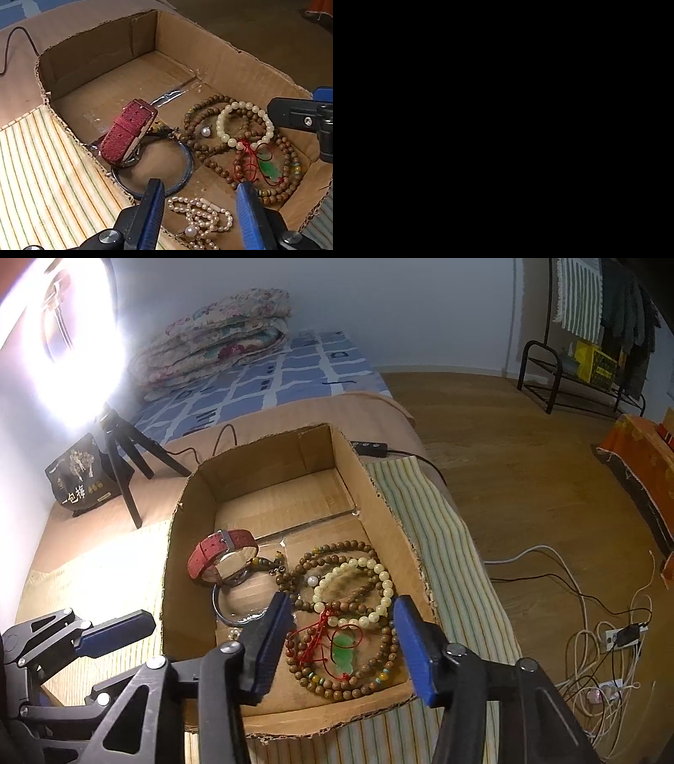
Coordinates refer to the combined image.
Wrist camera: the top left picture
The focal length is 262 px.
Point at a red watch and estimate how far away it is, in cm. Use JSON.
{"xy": [128, 137], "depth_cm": 17.9}
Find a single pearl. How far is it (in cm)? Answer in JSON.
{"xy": [205, 131], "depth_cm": 24.9}
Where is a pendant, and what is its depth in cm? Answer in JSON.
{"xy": [269, 169], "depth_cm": 23.3}
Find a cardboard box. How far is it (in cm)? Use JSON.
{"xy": [96, 44], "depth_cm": 26.5}
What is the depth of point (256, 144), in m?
0.24
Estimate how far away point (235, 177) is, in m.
0.22
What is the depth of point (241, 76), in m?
0.27
